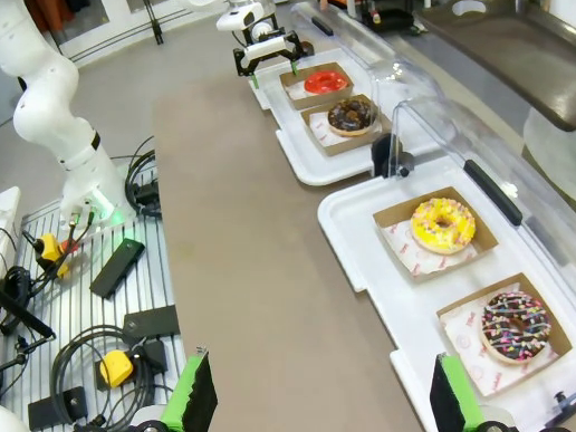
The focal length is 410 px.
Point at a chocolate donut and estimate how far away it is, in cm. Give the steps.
Position in the image: (352, 115)
Opposite edges: (328, 117), (372, 117)
Size in the image = 372 − 328 = 44 px
True size ≈ 8.5 cm
Distance from the camera = focal length × true size ÷ size in the image = 410 × 8.5 ÷ 44 = 79.2 cm
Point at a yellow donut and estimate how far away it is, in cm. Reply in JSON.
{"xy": [443, 224], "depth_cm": 57.0}
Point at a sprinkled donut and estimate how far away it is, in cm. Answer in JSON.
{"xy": [516, 319], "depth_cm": 45.2}
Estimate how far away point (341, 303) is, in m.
0.555
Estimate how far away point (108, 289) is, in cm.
79.6
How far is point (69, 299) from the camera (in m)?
0.813
